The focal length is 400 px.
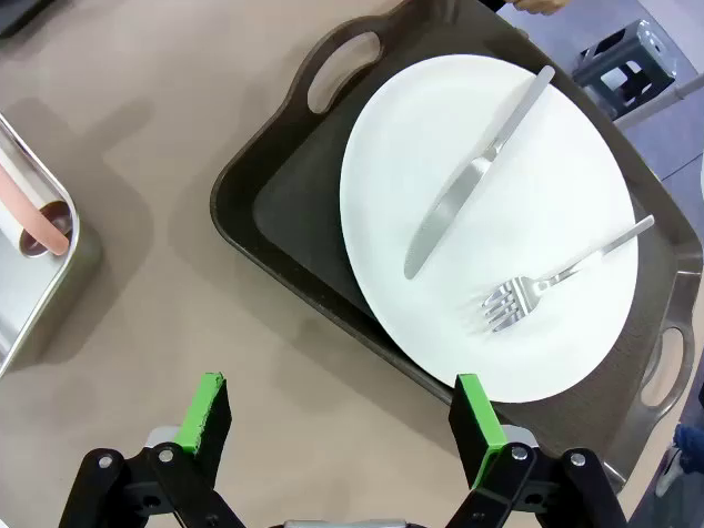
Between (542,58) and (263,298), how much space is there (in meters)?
0.297

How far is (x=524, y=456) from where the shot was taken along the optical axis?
94 millimetres

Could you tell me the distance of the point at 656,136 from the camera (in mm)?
1418

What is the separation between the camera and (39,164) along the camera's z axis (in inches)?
6.74

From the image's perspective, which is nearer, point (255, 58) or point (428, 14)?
point (255, 58)

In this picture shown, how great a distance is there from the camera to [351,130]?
262 mm

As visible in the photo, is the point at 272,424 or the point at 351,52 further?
the point at 351,52

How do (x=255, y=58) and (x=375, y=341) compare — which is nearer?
(x=375, y=341)

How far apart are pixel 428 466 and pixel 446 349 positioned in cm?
8.3

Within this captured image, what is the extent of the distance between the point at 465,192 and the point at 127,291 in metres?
0.227

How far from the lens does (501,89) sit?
282 mm

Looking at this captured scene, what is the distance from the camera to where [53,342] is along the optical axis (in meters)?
0.205

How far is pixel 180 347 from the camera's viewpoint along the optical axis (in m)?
0.223

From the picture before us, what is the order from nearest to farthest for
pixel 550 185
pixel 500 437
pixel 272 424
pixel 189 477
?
pixel 189 477 → pixel 500 437 → pixel 272 424 → pixel 550 185

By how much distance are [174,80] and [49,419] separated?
24.6cm

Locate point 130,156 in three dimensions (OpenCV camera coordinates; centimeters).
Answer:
(-14.5, -7.1, 23.1)

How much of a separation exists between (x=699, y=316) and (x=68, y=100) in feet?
2.049

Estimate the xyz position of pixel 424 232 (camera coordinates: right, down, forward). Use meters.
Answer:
(0.046, -0.020, 0.254)

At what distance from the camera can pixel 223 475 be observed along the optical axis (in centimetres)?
21.7

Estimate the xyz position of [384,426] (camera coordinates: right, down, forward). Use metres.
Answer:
(0.021, 0.103, 0.242)

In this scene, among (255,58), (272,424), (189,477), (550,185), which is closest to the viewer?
(189,477)

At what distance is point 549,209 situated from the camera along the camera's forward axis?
278 mm

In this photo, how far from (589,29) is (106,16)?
193.6 centimetres
